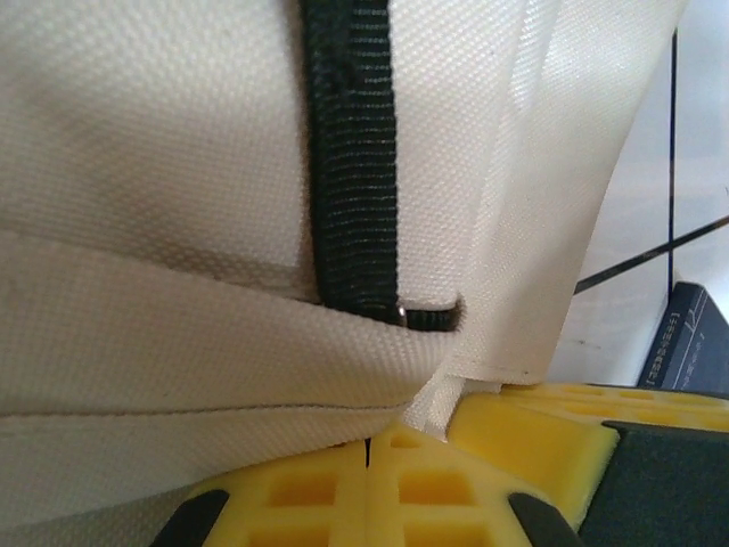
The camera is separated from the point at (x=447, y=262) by 3.0 inches.
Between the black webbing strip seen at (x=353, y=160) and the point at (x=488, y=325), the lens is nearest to the black webbing strip seen at (x=353, y=160).
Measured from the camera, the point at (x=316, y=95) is 2.4 inches away.
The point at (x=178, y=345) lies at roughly 2.4 inches from the camera.
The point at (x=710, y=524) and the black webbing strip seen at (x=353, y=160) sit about 3.3 inches from each other.
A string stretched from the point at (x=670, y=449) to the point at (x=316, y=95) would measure 3.3 inches.
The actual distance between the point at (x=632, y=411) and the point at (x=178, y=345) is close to 3.8 inches.
